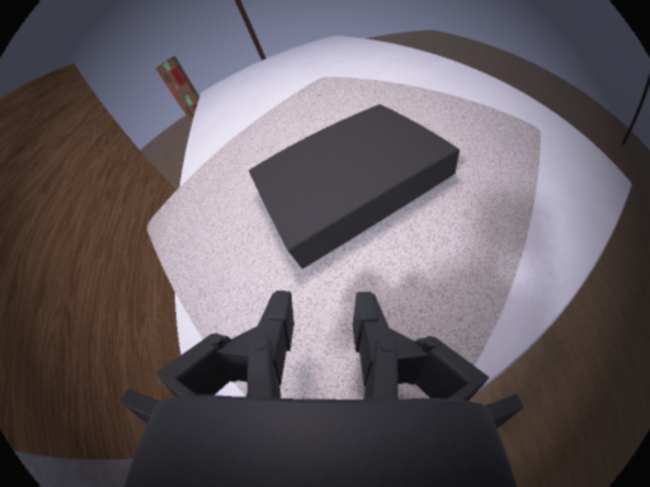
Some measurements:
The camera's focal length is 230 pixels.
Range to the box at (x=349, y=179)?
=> 149 millimetres.
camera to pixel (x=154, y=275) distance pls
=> 527 millimetres.
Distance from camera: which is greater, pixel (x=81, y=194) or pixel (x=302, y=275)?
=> Pixel (x=81, y=194).
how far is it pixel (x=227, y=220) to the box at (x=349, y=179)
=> 119 millimetres.
